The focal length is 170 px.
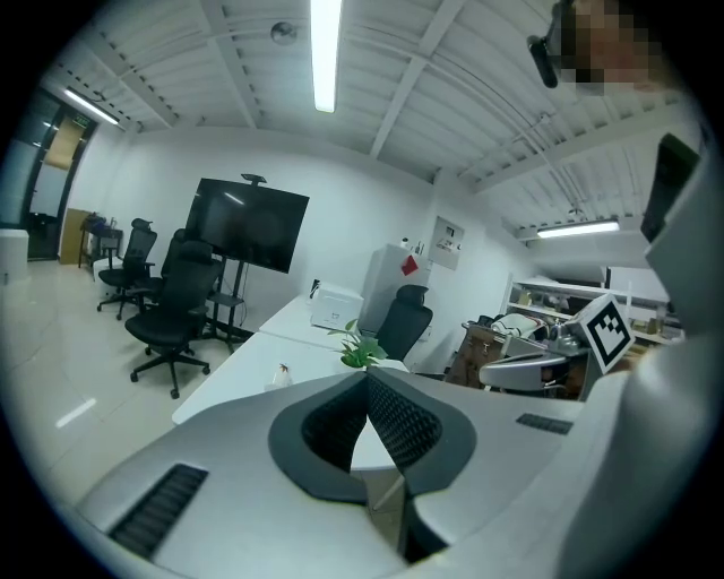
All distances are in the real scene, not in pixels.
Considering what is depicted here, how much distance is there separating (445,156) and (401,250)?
4.771ft

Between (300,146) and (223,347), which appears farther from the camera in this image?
(300,146)

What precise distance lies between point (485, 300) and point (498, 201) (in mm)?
1584

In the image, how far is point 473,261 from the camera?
210.7 cm

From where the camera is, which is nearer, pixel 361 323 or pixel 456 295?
pixel 361 323

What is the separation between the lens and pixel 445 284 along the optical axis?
6.734 ft

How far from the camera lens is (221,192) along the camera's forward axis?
1202mm

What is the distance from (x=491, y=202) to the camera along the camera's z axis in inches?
86.55

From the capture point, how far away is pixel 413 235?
2097mm

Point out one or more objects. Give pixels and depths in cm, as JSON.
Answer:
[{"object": "cup", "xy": [281, 372], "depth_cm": 45.8}]

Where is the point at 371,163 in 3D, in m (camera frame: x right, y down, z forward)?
(0.102, -1.583, 1.924)

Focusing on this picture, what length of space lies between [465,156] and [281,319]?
8.294 ft

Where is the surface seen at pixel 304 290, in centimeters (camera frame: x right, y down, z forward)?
(-68.3, 4.5, 192.8)

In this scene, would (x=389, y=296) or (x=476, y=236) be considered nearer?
(x=389, y=296)

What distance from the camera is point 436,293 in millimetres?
2044

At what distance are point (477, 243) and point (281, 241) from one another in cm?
242.3

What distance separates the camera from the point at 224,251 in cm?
127.0

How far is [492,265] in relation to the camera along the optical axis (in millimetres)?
2408
